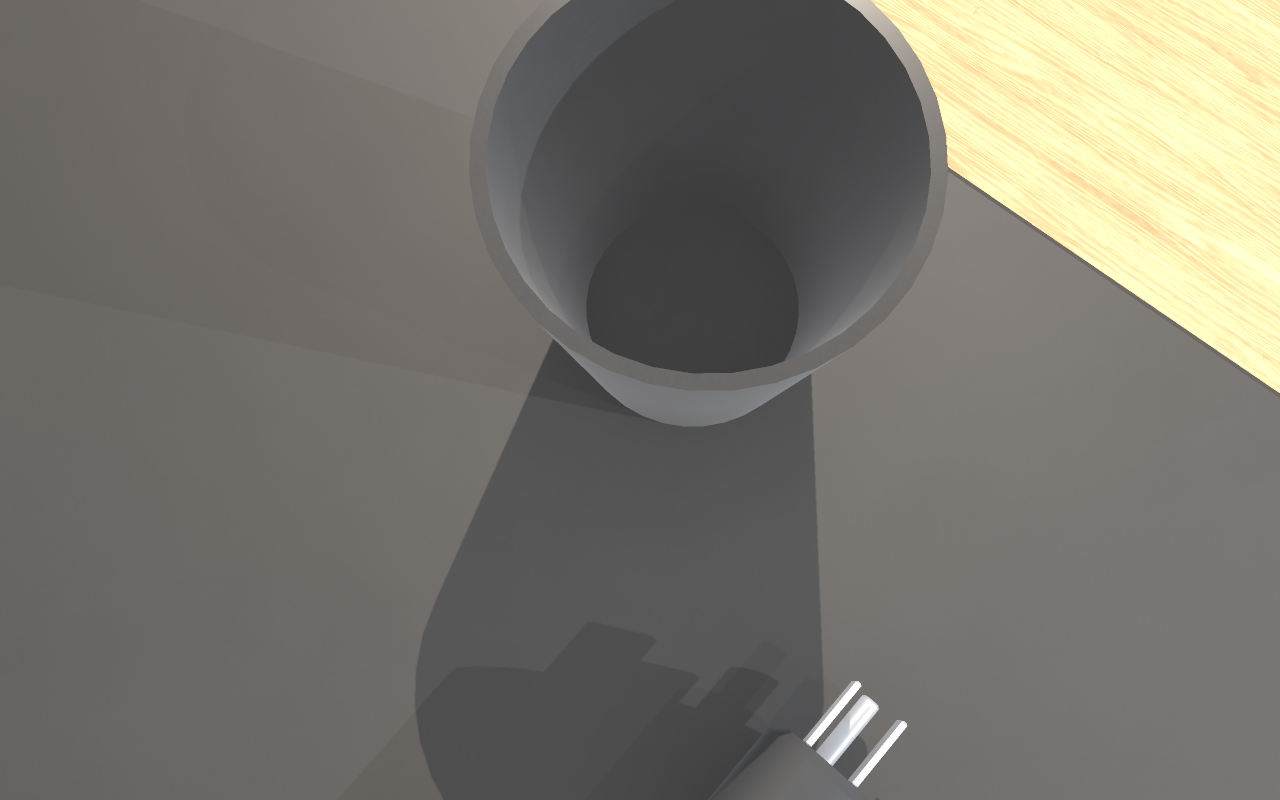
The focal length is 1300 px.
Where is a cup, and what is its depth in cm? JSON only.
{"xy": [707, 189], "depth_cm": 31.6}
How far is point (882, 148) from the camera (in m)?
0.249
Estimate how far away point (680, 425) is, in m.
0.316
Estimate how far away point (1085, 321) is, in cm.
32.2
